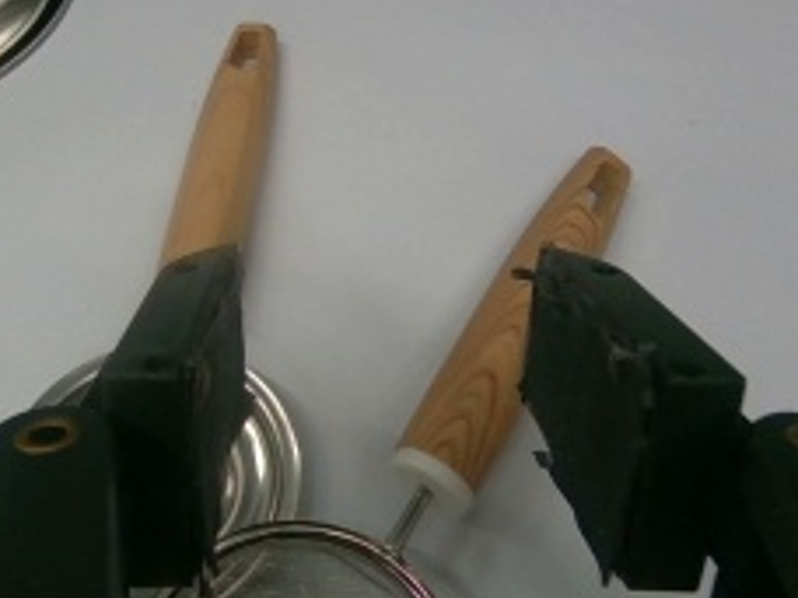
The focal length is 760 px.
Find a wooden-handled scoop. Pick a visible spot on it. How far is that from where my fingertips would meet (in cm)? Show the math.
Where the fingertips would meet: at (370, 319), depth ≈ 11.2 cm
Wooden-handled scoop: at (215, 190), depth ≈ 22.3 cm
Ahead = object depth - fingertip depth = 22.3 - 11.2 = 11.1 cm
Right of the fingertips ≈ -3.7 cm
Down from the fingertips ≈ -3.1 cm
Distance = √(ahead² + right² + down²) = √(11.1² + (-3.7)² + (-3.1)²) = 12.1 cm
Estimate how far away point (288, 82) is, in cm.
27.1
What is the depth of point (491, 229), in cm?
23.1
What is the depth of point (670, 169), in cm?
23.8
